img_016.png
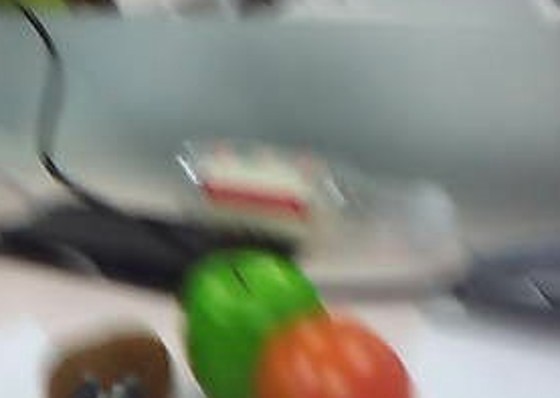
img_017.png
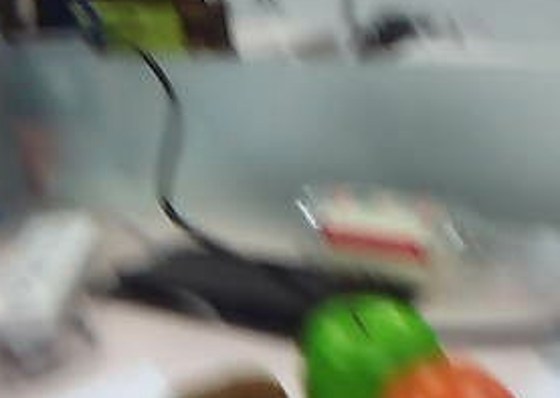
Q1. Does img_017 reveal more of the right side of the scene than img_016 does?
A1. no

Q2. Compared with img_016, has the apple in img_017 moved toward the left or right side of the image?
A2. right

